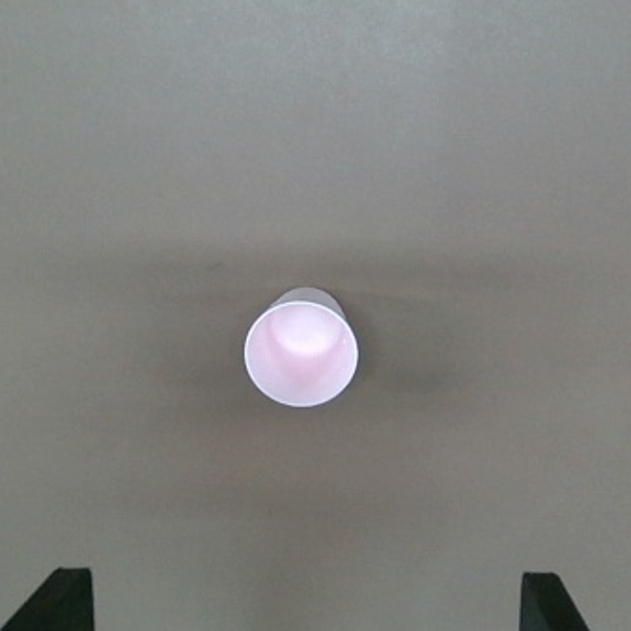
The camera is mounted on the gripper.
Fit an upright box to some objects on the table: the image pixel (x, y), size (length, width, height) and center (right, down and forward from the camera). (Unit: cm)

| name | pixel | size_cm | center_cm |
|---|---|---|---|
| pink cup | [303, 350] | [7.3, 7.1, 6.5] | [-0.8, 2.2, 54.0] |

